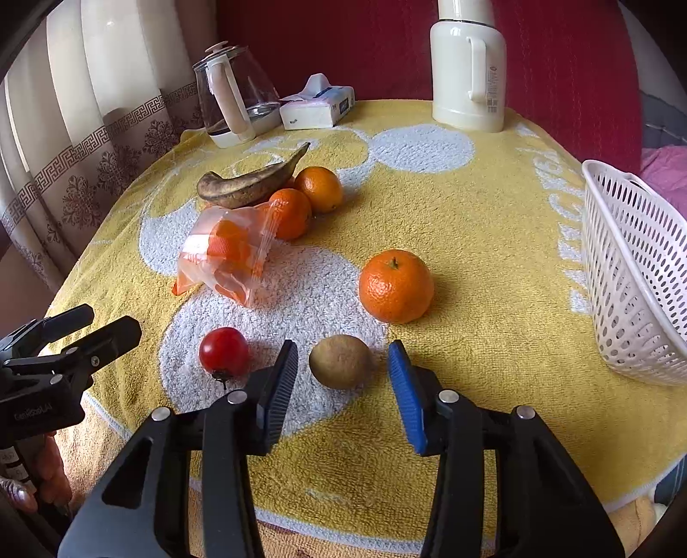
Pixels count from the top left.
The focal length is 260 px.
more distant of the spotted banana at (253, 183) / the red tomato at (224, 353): the spotted banana
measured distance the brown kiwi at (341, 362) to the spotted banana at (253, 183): 14.4 centimeters
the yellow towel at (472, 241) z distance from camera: 17.4 centimeters
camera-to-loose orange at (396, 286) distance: 12.4 centimeters
